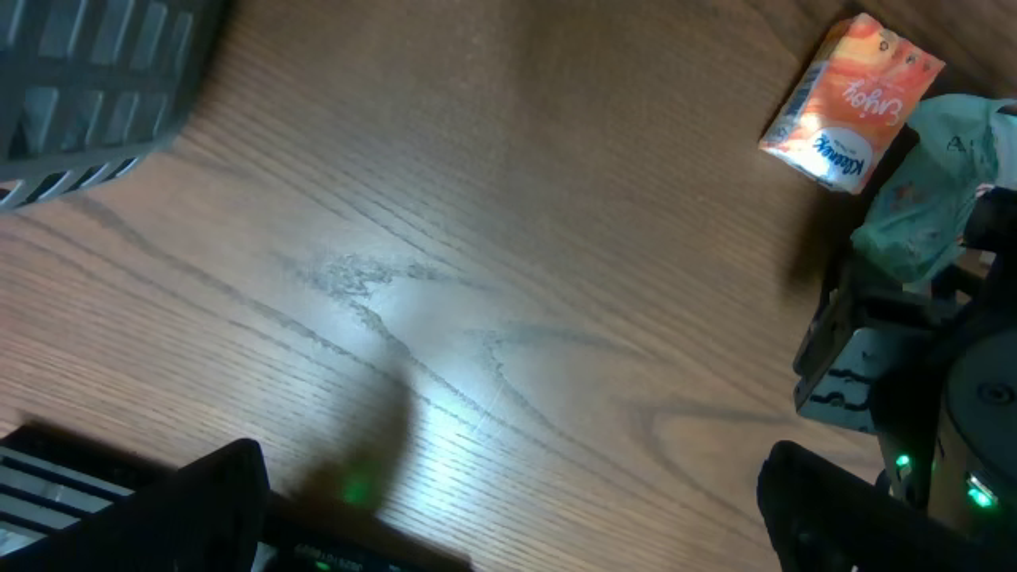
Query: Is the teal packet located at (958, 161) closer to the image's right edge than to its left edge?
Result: Yes.
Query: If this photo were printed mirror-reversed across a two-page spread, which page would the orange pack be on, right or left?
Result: Left.
